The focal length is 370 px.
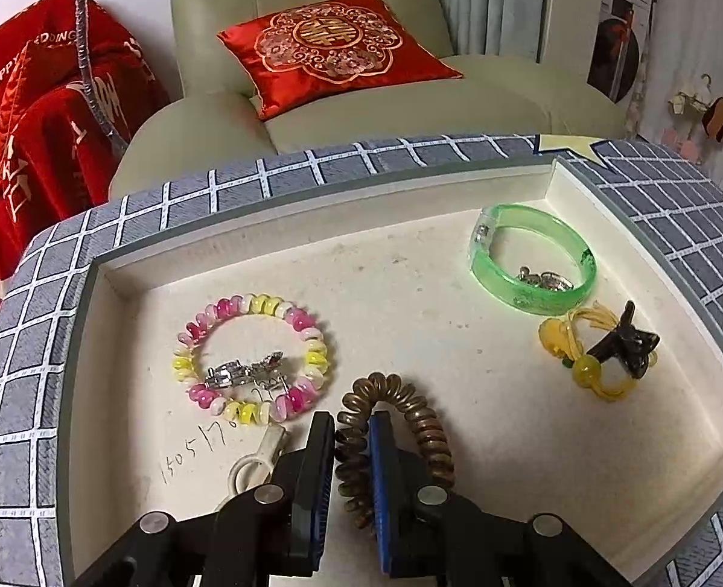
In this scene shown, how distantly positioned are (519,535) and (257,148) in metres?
0.512

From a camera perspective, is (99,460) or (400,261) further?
(400,261)

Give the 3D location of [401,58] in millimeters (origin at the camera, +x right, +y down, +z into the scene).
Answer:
(83, -485, 654)

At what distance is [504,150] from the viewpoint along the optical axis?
0.289 metres

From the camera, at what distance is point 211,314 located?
165mm

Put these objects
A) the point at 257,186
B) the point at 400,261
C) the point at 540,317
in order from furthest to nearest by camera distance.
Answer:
the point at 257,186
the point at 400,261
the point at 540,317

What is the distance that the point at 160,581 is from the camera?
47 mm

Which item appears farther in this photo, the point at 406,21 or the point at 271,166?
the point at 406,21

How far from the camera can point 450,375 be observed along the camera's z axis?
5.82 inches

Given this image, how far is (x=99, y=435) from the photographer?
0.395 feet

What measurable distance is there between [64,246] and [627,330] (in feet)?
1.219

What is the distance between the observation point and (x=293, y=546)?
0.204 feet

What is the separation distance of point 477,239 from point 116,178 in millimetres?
502

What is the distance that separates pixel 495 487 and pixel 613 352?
8.3cm

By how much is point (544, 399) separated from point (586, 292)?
6.2cm

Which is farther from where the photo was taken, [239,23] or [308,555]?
[239,23]

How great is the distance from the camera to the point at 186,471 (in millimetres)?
122

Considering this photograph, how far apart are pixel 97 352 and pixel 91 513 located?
76 millimetres

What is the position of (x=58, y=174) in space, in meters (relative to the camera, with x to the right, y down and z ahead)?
(-0.545, -0.234, 0.487)

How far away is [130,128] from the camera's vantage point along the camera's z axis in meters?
0.819

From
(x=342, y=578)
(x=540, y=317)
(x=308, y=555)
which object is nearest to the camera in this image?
(x=308, y=555)

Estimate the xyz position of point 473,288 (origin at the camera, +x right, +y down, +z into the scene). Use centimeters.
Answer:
(5.5, -0.3, 17.9)

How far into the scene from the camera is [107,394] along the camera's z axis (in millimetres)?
137
